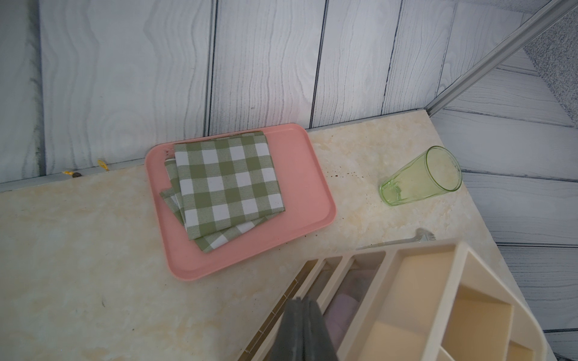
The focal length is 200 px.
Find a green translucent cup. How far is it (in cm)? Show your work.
Position in the image: (419, 178)
Edges: (414, 159), (424, 198)
Size in the image = sqrt((424 - 414)^2 + (198 - 159)^2) = 40 px
Real size: about 7.1 cm
Distance from the camera = focal length * real size / size in the image = 200 * 7.1 / 40 = 35.5 cm
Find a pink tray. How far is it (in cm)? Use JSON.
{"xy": [313, 174], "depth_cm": 42.8}
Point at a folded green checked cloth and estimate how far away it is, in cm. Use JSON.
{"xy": [228, 184], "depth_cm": 34.8}
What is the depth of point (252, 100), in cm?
34.0
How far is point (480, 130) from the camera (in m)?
0.557
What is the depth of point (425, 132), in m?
0.593
